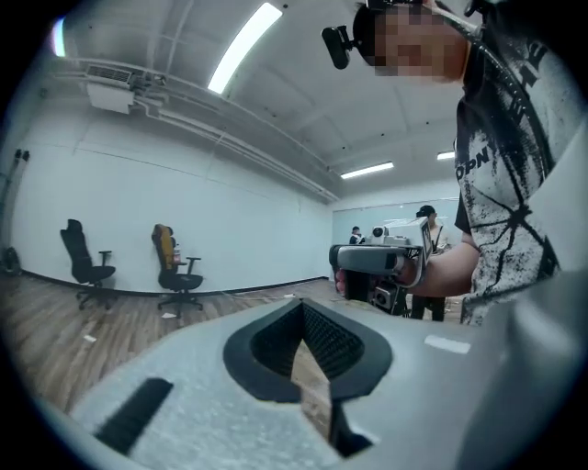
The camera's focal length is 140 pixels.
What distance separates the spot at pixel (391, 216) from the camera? 341.3 centimetres.
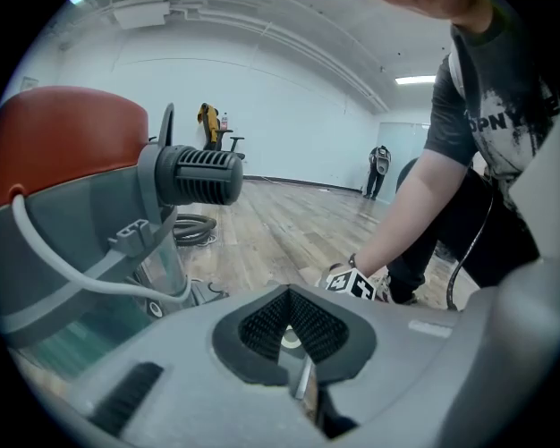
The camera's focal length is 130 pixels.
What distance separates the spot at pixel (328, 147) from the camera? 296.7 centimetres.
